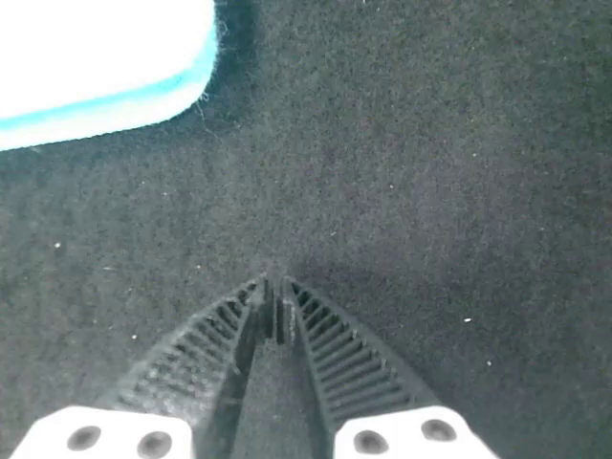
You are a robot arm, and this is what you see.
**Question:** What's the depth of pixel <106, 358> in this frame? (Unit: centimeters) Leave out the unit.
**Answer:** 15.2

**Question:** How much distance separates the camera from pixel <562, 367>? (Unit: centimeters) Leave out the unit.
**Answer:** 14.1

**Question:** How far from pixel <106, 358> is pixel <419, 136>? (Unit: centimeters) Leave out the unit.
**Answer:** 13.4

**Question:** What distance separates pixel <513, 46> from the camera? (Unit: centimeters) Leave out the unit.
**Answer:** 15.1

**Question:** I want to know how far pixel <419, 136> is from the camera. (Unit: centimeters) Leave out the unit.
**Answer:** 15.0

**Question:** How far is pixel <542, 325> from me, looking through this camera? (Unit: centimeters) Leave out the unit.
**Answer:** 14.2

